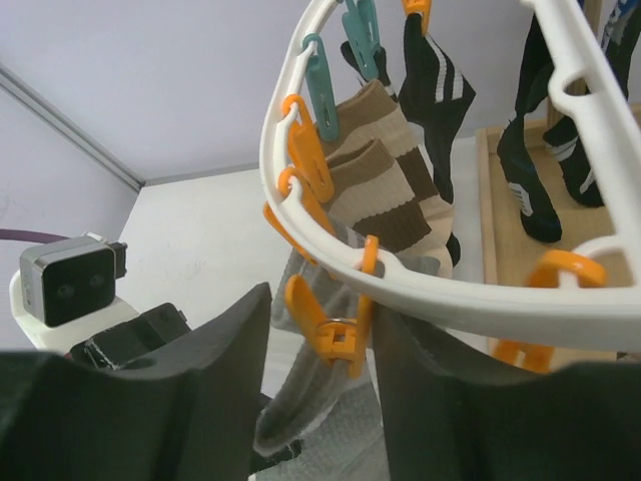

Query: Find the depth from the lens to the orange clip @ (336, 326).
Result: Approx. 14.6 cm
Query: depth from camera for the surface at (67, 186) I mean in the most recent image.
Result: Approx. 89.0 cm
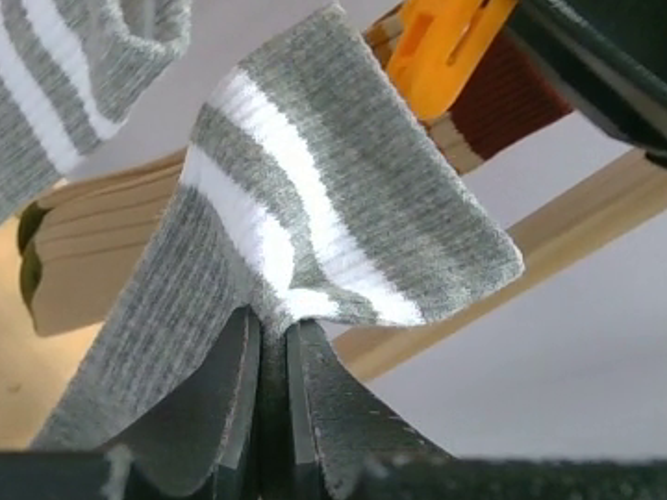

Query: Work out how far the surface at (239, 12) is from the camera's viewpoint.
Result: Approx. 60.8 cm
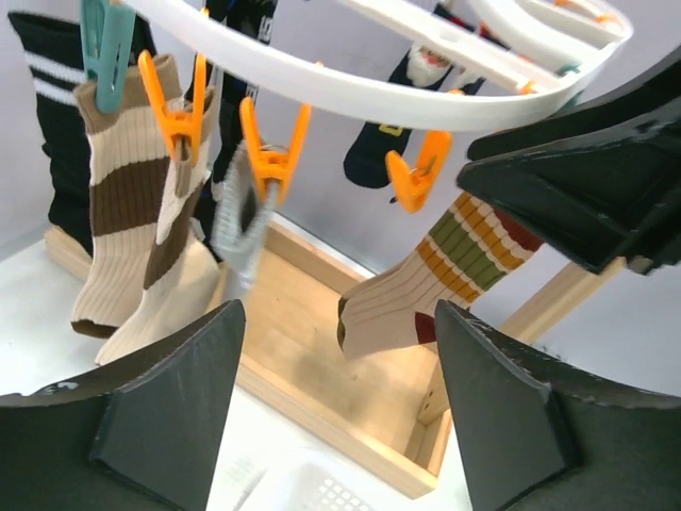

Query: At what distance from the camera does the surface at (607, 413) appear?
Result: Approx. 5.4 cm
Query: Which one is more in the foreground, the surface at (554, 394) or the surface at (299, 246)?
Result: The surface at (554, 394)
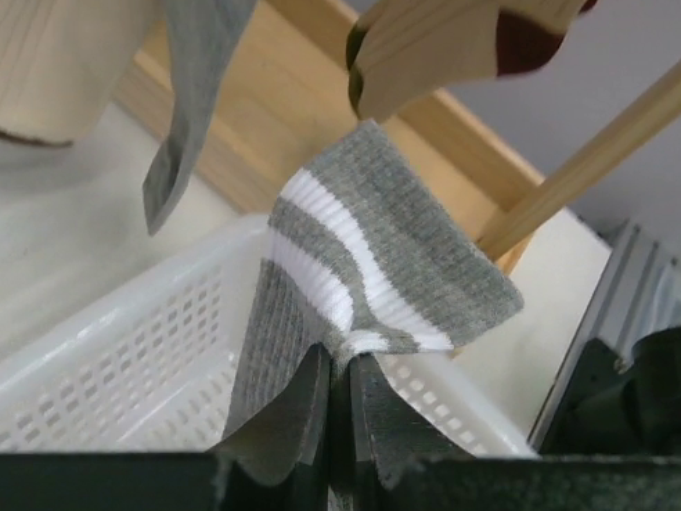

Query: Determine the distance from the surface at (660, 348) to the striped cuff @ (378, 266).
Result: Approx. 28.0 cm
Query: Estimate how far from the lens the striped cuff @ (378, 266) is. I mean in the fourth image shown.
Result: Approx. 15.6 cm
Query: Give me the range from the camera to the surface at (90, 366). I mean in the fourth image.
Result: Approx. 25.0 cm
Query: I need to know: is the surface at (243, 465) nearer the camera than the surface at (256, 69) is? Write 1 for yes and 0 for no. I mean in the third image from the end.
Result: 1
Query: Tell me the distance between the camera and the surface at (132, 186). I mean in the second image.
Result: Approx. 39.1 cm
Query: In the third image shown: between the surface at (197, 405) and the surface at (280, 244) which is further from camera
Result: The surface at (280, 244)
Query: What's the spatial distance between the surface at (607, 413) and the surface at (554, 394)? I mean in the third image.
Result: Approx. 1.5 cm
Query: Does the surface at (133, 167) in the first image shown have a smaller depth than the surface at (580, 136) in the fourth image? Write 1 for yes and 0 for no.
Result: 0
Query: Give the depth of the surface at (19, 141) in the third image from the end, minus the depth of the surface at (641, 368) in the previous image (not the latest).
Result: -58.6 cm
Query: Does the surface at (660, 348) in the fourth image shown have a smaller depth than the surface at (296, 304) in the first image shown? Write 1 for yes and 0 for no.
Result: 0
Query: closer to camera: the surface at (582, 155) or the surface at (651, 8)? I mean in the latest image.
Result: The surface at (582, 155)
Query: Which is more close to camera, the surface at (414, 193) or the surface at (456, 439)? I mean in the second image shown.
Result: The surface at (414, 193)
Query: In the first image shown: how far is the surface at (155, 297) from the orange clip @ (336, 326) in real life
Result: Approx. 72.8 cm
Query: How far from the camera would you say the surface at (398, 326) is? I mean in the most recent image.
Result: Approx. 15.5 cm
